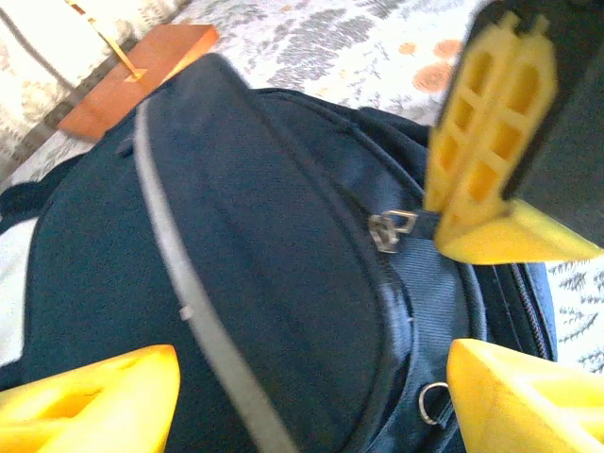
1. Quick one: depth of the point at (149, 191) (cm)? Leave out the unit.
15.1
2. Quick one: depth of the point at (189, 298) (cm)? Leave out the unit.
12.0
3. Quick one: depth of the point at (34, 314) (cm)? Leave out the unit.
18.1
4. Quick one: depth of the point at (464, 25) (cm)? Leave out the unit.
35.2
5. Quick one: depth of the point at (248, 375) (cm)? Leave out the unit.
10.6
